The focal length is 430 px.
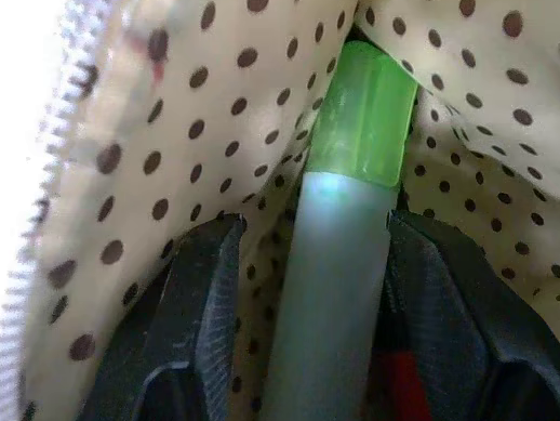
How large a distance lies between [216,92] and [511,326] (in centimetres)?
6.0

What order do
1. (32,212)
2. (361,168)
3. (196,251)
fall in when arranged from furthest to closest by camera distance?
(361,168), (196,251), (32,212)

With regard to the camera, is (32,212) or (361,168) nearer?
(32,212)

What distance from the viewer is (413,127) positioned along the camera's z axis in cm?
13.4

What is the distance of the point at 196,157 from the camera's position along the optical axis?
80 millimetres

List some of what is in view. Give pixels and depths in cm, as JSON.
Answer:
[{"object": "translucent green cap", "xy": [363, 116], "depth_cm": 11.3}]

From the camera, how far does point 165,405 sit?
61mm

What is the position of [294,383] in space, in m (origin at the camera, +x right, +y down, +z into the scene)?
(0.004, 0.045, 0.113)

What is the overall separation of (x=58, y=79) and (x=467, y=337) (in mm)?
67

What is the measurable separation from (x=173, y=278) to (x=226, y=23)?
42mm

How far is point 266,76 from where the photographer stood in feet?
0.270

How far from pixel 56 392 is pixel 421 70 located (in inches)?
3.99

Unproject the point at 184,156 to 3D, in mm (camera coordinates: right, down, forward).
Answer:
(-17, -10, 76)

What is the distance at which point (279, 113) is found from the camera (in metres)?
0.095

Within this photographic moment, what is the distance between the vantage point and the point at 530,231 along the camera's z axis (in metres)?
0.118

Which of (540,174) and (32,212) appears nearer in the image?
(32,212)

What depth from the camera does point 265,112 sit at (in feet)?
0.295

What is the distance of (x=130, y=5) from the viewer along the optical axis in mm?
54
